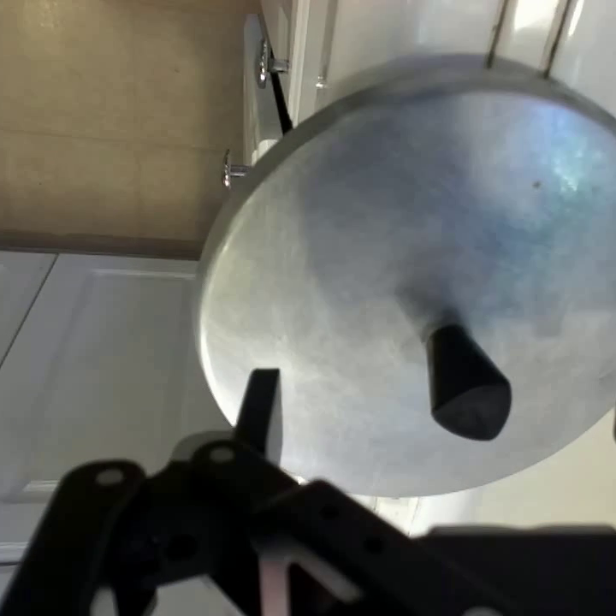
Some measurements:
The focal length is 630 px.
### Coming at the lid from the same side as the black knob: is that the right or left in the camera image?
right

### Which edge of the image, right or left, should be trimmed inward to remove the lid while keeping the black knob?
left

